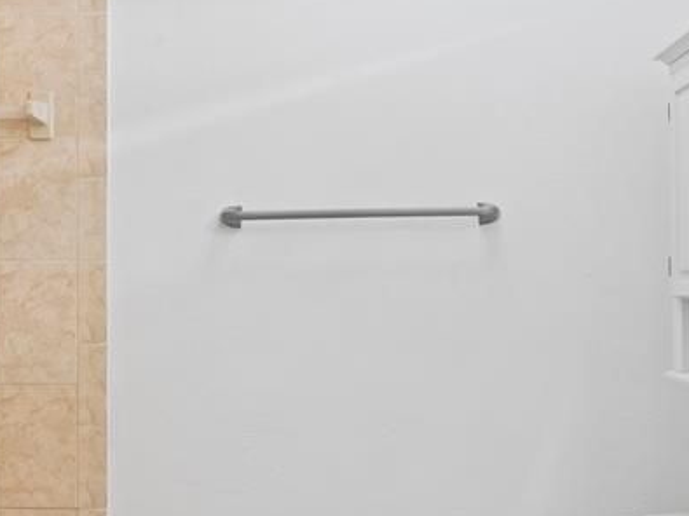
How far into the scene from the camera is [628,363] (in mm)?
2381

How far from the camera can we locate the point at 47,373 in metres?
2.39

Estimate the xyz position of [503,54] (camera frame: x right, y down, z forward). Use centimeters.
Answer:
(36, -46, 240)

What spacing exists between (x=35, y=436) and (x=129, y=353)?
0.29m

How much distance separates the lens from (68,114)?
2.41 metres

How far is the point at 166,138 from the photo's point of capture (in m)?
2.41

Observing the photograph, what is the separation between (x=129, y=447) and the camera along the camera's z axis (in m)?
2.38

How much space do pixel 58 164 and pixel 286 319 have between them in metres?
0.64

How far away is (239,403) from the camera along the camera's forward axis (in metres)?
2.38

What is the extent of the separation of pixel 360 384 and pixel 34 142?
94 centimetres

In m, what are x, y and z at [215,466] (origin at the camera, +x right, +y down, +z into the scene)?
(-0.30, 0.48, 2.38)

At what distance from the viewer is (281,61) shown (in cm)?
241

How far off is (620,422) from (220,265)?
38.5 inches

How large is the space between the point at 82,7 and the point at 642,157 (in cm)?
133

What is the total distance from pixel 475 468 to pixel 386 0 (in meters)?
1.09

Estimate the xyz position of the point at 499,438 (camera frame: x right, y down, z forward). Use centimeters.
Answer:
(35, 41, 238)

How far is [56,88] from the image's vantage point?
2410 mm

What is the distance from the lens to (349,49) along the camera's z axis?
2408mm
